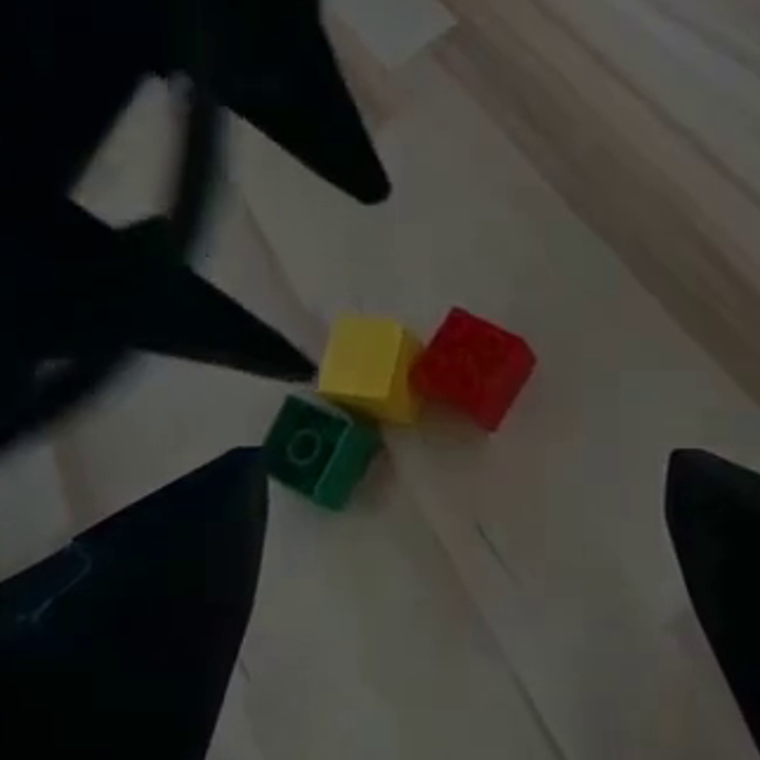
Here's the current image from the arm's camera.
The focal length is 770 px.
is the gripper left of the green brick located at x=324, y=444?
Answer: Nope
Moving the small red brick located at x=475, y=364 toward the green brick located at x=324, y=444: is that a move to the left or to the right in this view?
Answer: left
